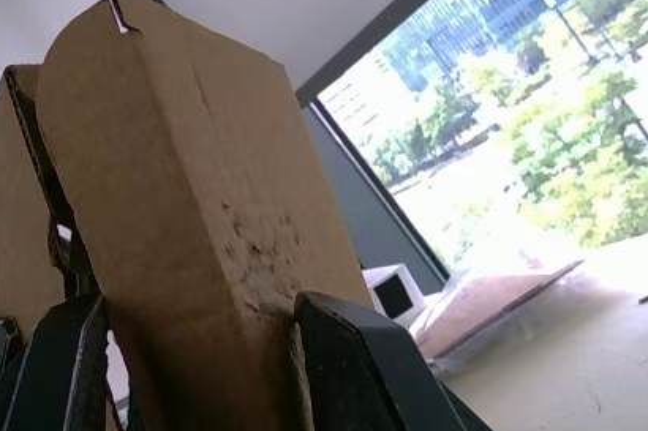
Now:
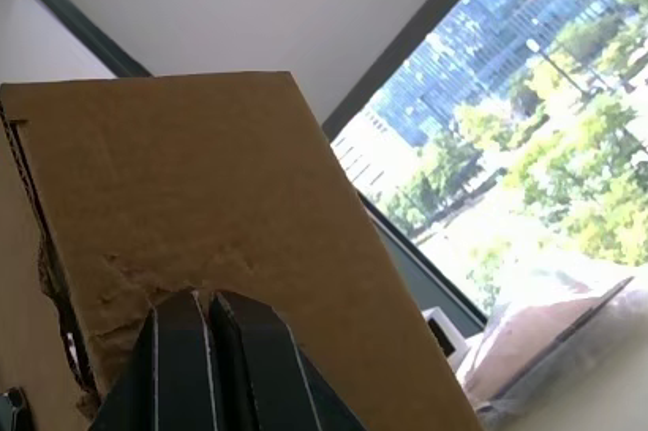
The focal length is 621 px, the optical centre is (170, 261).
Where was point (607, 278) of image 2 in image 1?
[561, 257]
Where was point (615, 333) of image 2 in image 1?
[557, 310]
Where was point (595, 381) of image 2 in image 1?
[530, 352]
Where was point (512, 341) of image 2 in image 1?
[464, 306]
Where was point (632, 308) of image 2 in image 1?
[576, 289]
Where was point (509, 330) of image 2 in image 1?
[464, 295]
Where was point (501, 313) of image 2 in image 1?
[459, 278]
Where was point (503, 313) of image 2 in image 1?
[461, 278]
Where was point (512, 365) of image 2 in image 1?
[459, 328]
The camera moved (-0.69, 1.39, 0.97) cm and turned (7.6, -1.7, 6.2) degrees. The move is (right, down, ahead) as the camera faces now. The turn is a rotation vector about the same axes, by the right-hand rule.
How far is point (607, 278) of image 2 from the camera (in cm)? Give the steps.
In image 1: (561, 257)
Lens distortion: too large to triangulate
Depth by eye ≈ 49.0 cm
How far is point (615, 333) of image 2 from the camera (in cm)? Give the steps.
In image 1: (557, 310)
Lens distortion: too large to triangulate
Depth by eye ≈ 45.9 cm
